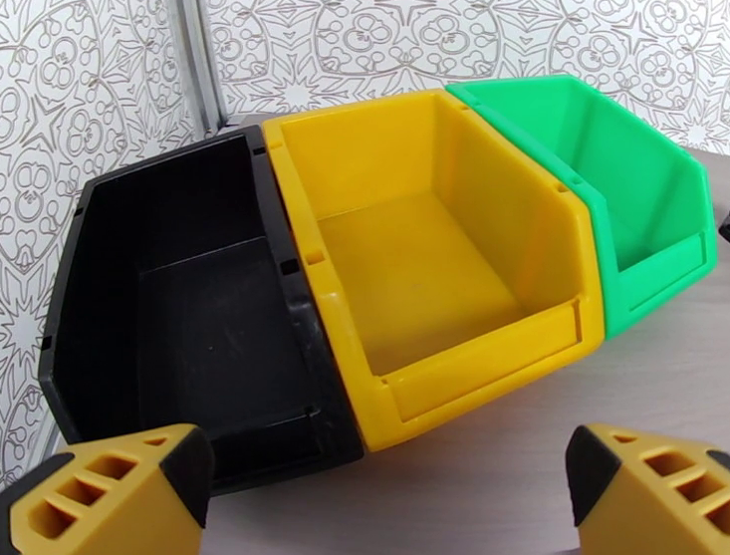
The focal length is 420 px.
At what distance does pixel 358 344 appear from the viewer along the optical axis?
149 mm

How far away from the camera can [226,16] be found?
0.369m

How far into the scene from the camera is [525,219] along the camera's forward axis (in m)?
0.196

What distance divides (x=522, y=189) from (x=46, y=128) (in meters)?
0.333

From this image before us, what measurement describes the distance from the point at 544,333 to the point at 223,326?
17.1cm

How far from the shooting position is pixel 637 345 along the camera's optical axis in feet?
0.688

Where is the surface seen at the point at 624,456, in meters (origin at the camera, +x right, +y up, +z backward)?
(0.054, -0.038, -0.067)

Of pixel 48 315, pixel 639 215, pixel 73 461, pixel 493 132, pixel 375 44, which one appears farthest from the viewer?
pixel 375 44

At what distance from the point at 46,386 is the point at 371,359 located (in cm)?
15.9

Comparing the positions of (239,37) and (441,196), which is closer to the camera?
(441,196)

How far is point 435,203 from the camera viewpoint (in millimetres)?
289

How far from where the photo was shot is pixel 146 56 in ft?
1.066

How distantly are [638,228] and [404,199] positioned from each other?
174 mm

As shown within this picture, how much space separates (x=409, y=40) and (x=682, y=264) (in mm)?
326

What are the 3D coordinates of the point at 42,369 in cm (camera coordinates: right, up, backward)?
(-12.9, -3.8, -12.4)

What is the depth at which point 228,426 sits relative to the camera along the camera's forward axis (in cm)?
14.5

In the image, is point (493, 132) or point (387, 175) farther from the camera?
point (387, 175)

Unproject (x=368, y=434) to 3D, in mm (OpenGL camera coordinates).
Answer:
(1, -60, -151)

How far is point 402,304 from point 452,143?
10.3cm

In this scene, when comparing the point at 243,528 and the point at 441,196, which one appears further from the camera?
the point at 441,196

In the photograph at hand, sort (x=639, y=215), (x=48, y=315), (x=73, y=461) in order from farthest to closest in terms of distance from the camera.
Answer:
(x=639, y=215), (x=48, y=315), (x=73, y=461)

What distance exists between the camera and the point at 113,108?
0.299m

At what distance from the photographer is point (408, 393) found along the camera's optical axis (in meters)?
0.156
